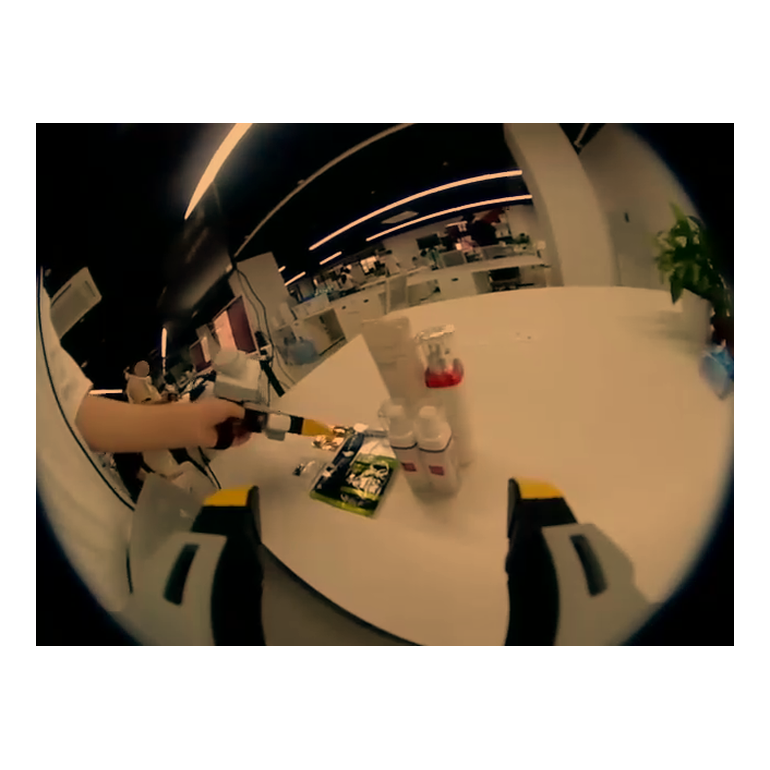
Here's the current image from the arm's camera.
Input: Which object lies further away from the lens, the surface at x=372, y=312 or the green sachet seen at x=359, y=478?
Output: The surface at x=372, y=312.
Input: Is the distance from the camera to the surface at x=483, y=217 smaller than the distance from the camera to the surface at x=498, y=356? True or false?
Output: False.
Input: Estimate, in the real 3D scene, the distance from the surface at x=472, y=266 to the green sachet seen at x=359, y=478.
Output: 2.99 m.
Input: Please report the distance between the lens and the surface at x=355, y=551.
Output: 0.20 m.
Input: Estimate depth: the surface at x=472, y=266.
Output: 2.50 m.
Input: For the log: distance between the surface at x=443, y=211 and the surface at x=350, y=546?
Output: 5.77 m.
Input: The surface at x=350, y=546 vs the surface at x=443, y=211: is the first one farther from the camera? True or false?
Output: False.
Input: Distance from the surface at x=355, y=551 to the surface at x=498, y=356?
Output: 0.44 m.
